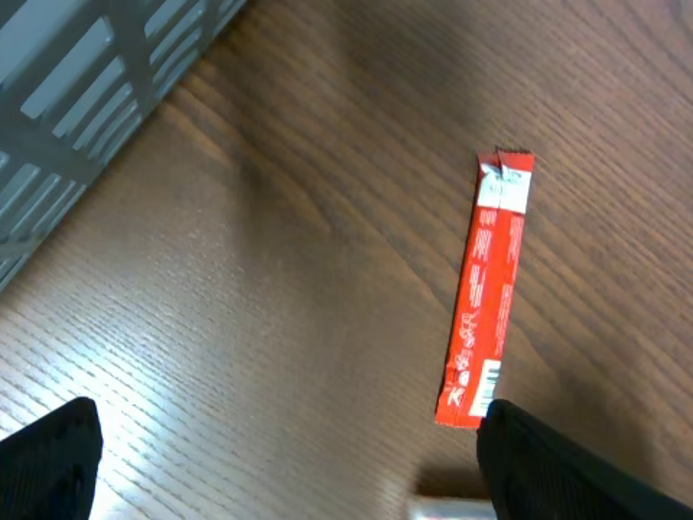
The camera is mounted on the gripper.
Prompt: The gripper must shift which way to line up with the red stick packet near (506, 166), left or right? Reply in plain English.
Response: The red stick packet near (506, 166)? right.

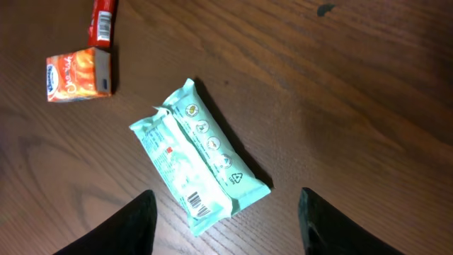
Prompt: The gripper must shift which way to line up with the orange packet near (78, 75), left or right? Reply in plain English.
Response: The orange packet near (78, 75)? left.

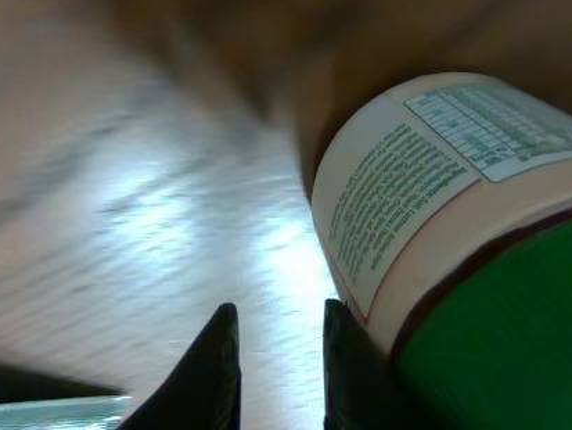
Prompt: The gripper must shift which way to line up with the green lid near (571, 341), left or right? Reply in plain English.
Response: The green lid near (571, 341)? right.

